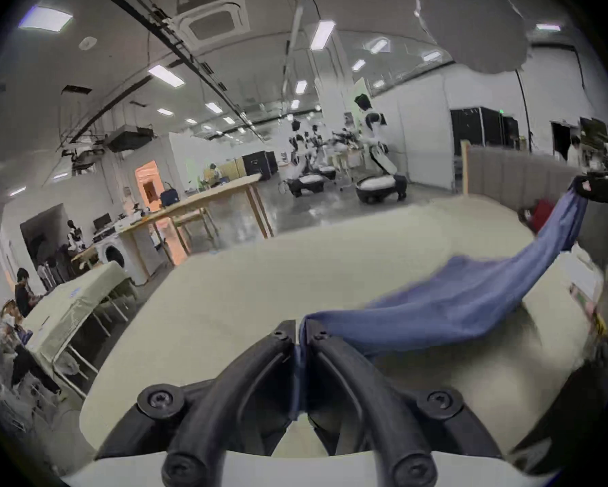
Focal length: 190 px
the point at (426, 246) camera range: 0.65 metres
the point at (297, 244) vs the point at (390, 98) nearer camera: the point at (297, 244)
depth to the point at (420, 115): 2.15 metres
